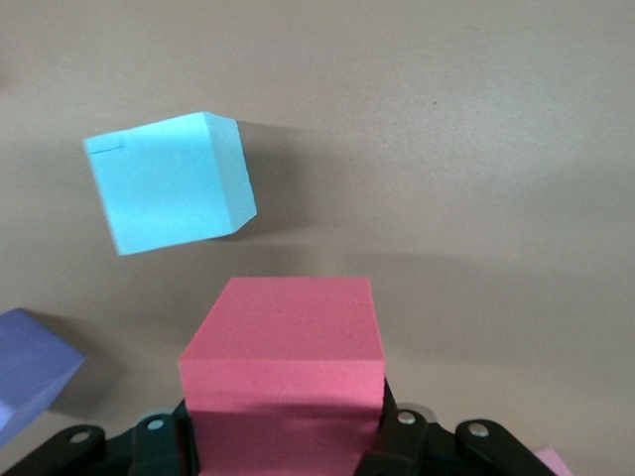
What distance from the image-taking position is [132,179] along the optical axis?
18.7 centimetres

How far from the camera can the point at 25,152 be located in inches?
9.69

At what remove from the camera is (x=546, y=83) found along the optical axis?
219 millimetres

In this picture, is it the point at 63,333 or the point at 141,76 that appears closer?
the point at 141,76

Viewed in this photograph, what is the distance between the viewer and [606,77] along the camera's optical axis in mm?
216

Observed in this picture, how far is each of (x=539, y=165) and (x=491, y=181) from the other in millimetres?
29

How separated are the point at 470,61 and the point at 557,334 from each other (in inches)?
7.14

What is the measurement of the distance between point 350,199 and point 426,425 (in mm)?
152

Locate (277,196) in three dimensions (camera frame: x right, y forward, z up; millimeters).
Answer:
(-27, 243, 27)

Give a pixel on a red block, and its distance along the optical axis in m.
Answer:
(283, 347), 0.117 m

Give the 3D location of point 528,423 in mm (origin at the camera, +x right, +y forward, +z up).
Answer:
(145, 265, -129)

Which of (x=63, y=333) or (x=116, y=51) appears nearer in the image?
(x=116, y=51)

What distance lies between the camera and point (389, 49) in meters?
0.22

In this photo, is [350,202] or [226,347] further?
[350,202]

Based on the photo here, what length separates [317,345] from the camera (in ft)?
0.39

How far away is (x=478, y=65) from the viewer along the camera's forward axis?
0.718ft

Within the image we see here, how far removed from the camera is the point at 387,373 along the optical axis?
268 millimetres

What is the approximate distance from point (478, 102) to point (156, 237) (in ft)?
0.64

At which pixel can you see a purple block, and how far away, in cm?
(31, 382), 23.3 cm

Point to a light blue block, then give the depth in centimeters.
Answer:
(170,180), 18.6 centimeters
